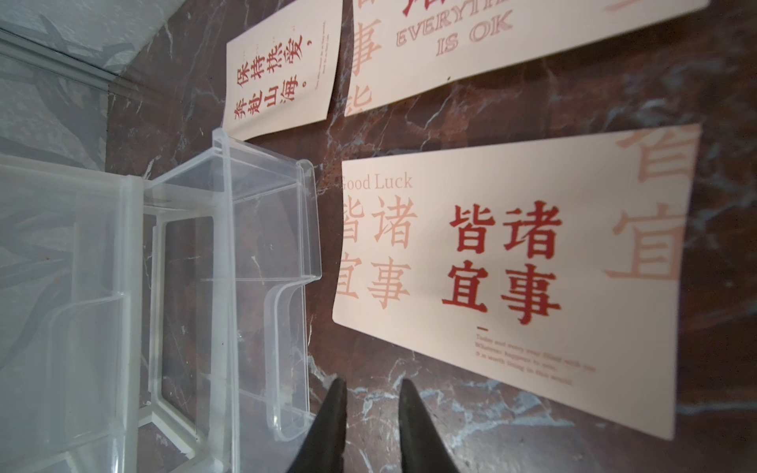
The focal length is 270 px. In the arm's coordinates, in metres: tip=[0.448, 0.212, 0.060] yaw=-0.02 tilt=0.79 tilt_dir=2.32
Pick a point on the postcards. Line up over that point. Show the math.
Postcards: pixel (507, 263)
Going straight down, the gripper lands at: (426, 350)
Gap right in the picture ≈ 0.038 m
Gap up in the picture ≈ 0.042 m
Picture right, in the arm's axes = (cos(yaw), sin(yaw)) = (cos(-0.02), sin(-0.02)) = (1.000, -0.020)
Picture up, in the arm's axes = (-sin(yaw), cos(yaw)) = (0.020, 1.000)
Move = gap right × picture right + gap up × picture up = 0.038 × (1.000, -0.020) + 0.042 × (0.020, 1.000) = (0.039, 0.041) m
Goal = tip + move = (0.448, 0.212) + (0.039, 0.041) = (0.487, 0.253) m
Distance to move = √(0.039² + 0.041²) = 0.057 m
Lined up already (within 0.02 m)? 0.057 ≥ 0.02, so no
